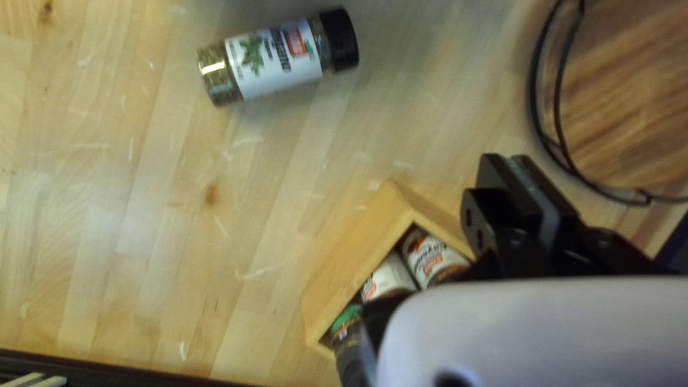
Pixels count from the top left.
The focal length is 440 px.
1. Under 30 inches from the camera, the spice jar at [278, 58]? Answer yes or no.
Yes.
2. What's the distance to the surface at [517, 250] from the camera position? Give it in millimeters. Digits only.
118
